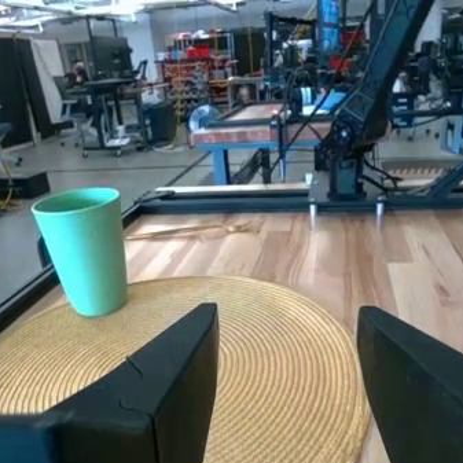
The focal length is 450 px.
How far back from the lens is the round woven placemat in cm? Round it. Just the number.
Answer:
32
How much is the width of the cup near x=77, y=215 in cm? Round it. Just the number.
Answer:
7
What's the z-distance of the cup near x=77, y=215 from the camera in cm? Round it. Just the number.
Answer:
42
How long is the cup near x=77, y=215, as best you can tell in cm? Round it. Just the number.
Answer:
14
